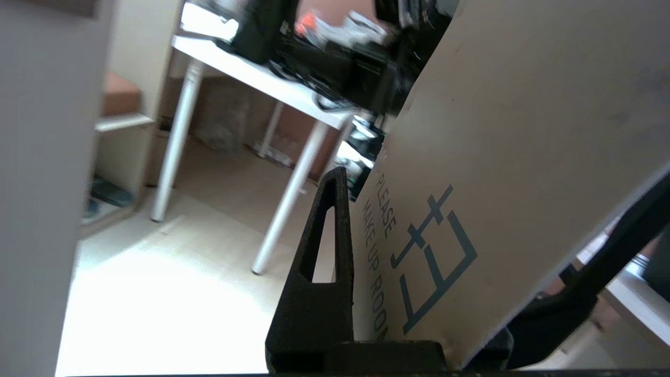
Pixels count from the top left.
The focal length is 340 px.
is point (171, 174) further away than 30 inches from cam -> yes
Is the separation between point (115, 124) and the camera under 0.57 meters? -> no
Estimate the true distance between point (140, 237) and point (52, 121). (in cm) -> 105.1 centimeters
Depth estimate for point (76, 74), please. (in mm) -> 369 millimeters
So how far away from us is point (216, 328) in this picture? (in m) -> 1.129 meters
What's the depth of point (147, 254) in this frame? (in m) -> 1.249 meters
